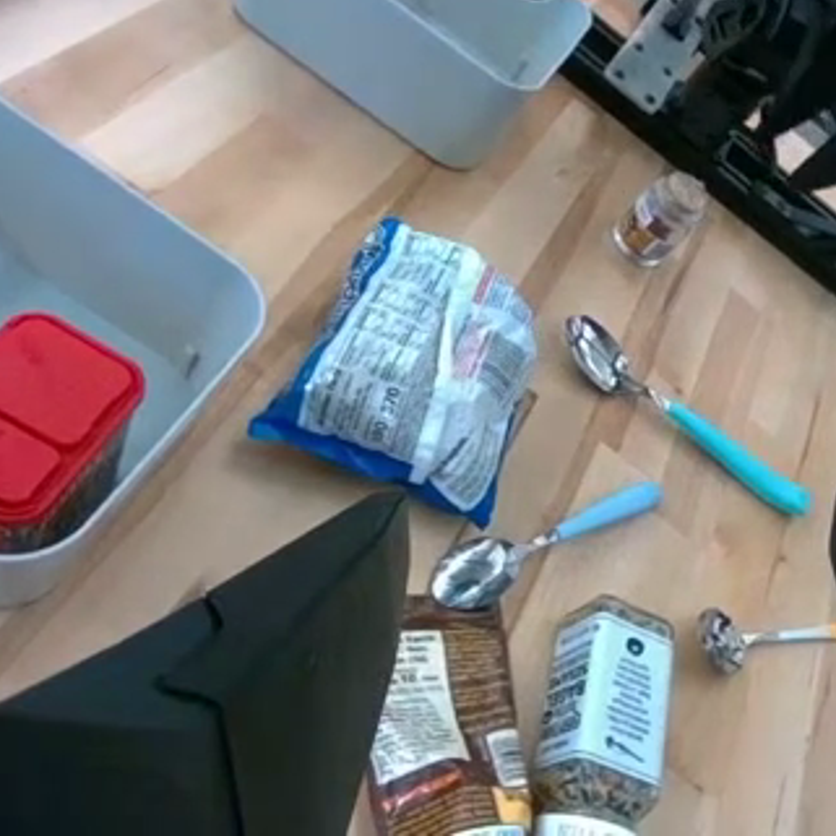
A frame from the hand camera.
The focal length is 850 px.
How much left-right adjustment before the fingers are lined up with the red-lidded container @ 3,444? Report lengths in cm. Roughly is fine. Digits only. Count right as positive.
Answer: -17
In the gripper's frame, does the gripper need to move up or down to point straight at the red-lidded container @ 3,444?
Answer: down
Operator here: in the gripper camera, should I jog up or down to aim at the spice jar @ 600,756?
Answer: down
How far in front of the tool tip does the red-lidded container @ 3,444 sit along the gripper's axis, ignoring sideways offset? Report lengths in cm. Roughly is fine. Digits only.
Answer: 13
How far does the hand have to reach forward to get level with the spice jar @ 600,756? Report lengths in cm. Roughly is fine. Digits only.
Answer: 17
